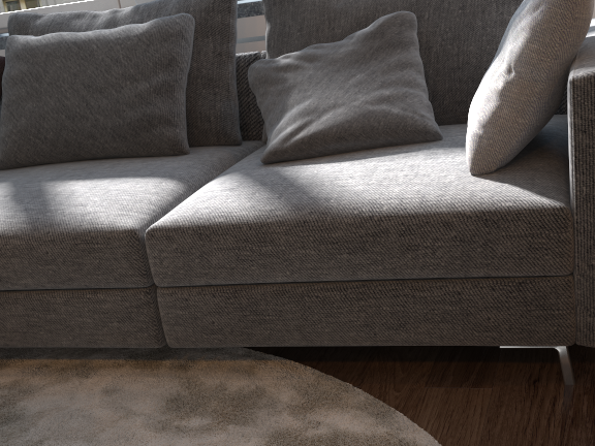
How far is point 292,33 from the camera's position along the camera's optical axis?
2.76 meters

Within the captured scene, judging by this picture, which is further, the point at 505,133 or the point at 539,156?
the point at 539,156

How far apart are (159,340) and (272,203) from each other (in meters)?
0.44

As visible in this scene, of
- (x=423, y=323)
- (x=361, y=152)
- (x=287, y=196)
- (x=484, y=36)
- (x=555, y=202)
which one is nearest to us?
(x=555, y=202)

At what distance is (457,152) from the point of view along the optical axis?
2.23 meters

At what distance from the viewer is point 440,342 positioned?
1.97m

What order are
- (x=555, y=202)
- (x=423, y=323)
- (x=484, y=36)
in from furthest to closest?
(x=484, y=36) > (x=423, y=323) > (x=555, y=202)

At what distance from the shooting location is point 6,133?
2.89 metres

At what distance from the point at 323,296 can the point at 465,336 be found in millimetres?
320

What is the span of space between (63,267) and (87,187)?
34 cm

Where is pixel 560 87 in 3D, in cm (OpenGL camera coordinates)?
(57, 29, -202)

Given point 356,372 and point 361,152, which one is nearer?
point 356,372

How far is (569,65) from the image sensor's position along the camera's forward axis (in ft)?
6.61

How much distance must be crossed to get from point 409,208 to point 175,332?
644mm

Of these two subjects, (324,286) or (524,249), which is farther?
(324,286)

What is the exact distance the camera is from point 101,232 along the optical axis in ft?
7.07

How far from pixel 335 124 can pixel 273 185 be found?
0.28m

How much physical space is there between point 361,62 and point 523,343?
0.97 metres

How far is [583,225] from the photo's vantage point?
5.96 ft

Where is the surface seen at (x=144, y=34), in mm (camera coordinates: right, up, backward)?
(-458, 557, -2809)

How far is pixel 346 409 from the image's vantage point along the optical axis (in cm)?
195

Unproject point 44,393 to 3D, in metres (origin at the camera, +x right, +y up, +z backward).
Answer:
(-0.63, -0.43, -2.24)

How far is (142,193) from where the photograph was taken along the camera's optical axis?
2.35m
